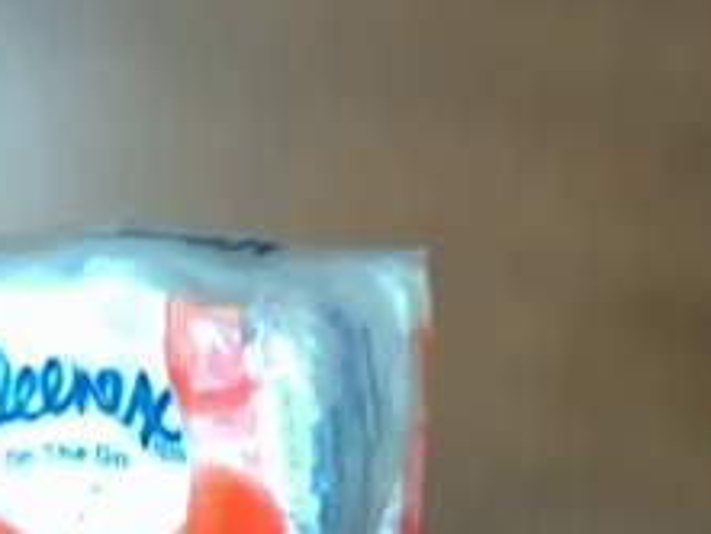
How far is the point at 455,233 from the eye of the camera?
0.347 metres

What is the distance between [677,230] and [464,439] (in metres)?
0.095

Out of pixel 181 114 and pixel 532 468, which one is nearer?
pixel 532 468

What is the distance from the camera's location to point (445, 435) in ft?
1.120

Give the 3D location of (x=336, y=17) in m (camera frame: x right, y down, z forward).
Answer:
(-0.007, -0.084, 0.359)

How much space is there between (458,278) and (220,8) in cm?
12.5

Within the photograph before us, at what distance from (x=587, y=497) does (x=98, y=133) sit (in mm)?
205

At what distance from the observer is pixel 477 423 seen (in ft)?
1.117

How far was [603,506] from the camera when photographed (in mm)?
334

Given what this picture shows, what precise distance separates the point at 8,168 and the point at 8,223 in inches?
0.77

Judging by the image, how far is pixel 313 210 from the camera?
0.353m

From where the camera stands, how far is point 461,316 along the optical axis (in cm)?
34.4

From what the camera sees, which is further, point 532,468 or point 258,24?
point 258,24

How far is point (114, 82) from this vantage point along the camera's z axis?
36.5 centimetres

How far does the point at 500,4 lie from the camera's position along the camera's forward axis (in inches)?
13.91

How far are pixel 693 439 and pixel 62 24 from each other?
25.6cm

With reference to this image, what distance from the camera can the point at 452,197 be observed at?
349 mm

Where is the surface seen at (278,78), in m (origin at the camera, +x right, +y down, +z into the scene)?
(-0.027, -0.064, 0.359)

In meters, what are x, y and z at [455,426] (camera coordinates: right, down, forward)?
(0.032, 0.052, 0.341)
